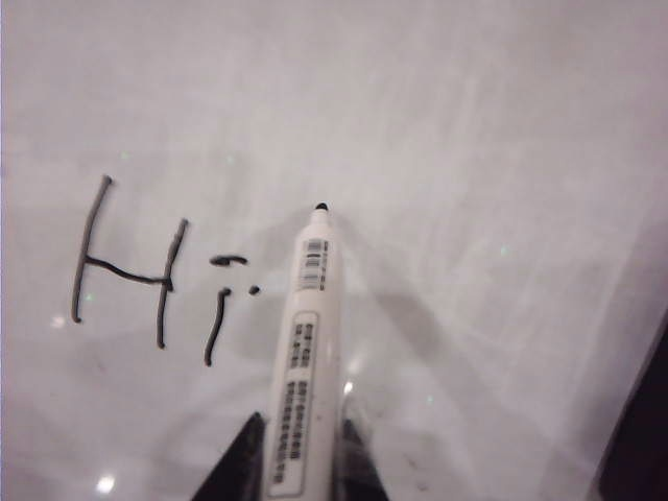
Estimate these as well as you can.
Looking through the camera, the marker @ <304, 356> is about 10.7 centimetres away.
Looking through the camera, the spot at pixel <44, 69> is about 19.4 centimetres away.
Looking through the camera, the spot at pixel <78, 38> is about 18.8 centimetres away.
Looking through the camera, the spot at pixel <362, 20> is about 16.9 centimetres away.
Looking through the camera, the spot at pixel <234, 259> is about 20.5 centimetres away.
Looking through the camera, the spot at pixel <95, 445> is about 25.2 centimetres away.
